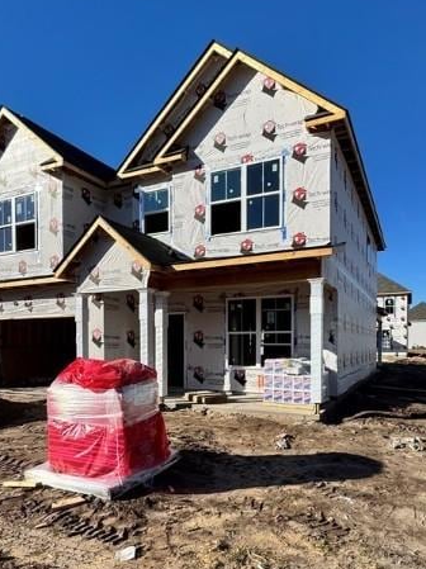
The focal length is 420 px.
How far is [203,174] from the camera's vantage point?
12.8 meters

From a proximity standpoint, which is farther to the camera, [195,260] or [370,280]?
[370,280]

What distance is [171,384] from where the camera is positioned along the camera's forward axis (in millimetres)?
13680

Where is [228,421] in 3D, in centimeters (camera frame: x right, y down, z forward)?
(37, 315, 924)

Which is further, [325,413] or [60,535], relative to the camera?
[325,413]

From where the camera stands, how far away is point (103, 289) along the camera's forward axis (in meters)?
12.1

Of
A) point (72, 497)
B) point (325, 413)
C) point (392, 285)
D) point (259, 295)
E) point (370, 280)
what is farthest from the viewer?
point (392, 285)

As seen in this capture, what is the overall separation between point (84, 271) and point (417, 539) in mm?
10745

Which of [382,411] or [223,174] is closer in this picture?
[382,411]

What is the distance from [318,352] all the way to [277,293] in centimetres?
275

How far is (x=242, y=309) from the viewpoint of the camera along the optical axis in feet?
40.4

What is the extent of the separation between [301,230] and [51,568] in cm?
925

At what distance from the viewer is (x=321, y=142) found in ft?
36.1

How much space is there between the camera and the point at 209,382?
40.6 feet

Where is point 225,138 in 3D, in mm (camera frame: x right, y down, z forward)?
(379, -3965, 12574)

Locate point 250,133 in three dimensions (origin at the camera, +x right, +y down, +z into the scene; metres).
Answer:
(1.06, -3.98, 12.17)

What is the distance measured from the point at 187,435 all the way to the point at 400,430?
453 centimetres

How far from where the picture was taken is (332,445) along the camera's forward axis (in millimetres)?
7241

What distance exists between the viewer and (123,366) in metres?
5.28

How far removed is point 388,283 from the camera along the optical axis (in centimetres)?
5026

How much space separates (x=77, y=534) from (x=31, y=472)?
63.7 inches

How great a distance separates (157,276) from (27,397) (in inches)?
248

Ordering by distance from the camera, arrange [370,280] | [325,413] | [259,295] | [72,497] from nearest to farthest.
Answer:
[72,497] < [325,413] < [259,295] < [370,280]
